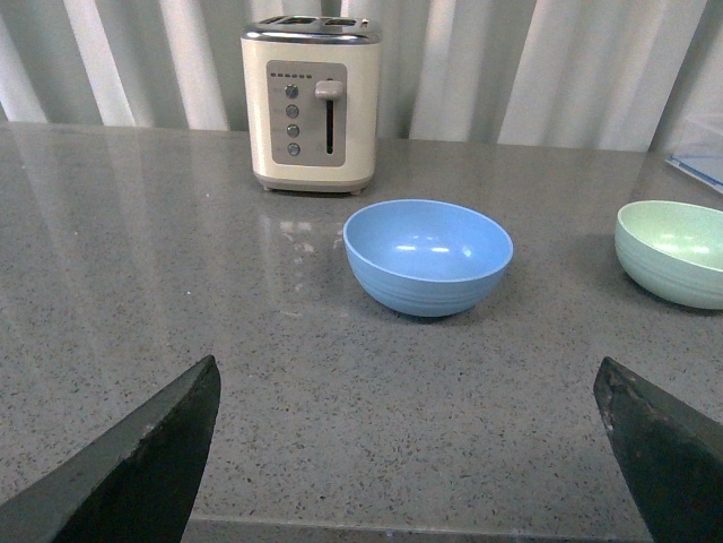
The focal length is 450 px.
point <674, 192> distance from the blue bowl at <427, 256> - 438 mm
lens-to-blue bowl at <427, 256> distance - 426 mm
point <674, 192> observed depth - 626 mm
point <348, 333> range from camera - 342 mm
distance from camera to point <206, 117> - 786 mm
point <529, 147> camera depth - 784 mm
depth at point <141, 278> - 395 mm
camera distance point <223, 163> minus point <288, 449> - 403 mm
